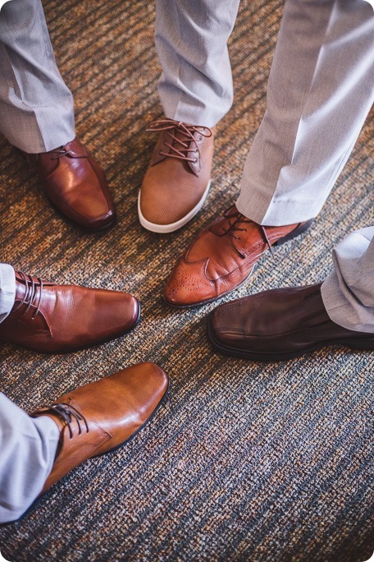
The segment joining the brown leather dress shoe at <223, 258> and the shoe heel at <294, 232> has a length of 5.5 inches.
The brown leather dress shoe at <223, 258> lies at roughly 44.0 inches from the camera.
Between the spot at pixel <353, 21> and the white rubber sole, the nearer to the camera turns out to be the spot at pixel <353, 21>.
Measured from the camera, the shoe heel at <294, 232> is 46.0 inches away.
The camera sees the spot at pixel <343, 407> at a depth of 42.6 inches.
